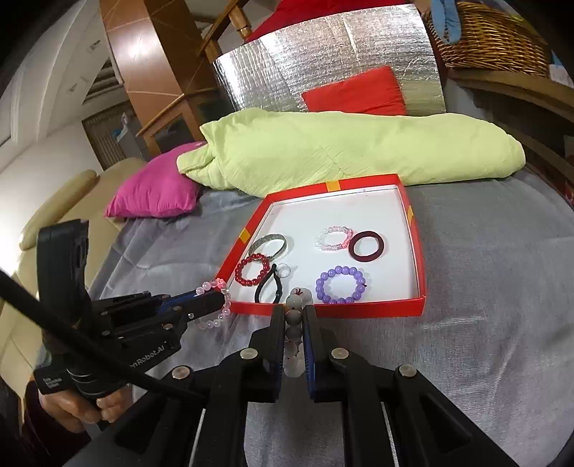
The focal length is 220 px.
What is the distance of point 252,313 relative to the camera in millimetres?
267

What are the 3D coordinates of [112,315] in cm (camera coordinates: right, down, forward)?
(-15.3, 5.3, 13.8)

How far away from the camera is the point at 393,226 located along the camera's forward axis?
0.29 meters

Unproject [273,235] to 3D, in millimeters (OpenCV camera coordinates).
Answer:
(-29, -30, 367)

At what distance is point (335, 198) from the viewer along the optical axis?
40.3 cm

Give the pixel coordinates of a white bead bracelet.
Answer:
(293, 320)

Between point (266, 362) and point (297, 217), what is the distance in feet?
1.12

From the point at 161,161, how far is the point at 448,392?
925 millimetres

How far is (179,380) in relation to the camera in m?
0.06

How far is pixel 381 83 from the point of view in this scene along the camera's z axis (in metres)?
0.62

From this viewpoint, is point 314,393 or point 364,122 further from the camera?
point 364,122

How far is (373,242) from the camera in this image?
0.28 metres

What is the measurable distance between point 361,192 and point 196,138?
0.88m

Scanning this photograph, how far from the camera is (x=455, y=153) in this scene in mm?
288

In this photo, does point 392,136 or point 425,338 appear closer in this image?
point 425,338

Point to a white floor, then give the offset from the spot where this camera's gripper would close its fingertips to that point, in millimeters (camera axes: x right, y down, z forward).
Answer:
(398, 257), offset (130, -31, 117)

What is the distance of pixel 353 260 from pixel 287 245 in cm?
11.4

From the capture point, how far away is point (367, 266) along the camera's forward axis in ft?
0.83

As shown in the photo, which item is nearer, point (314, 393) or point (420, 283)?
point (314, 393)
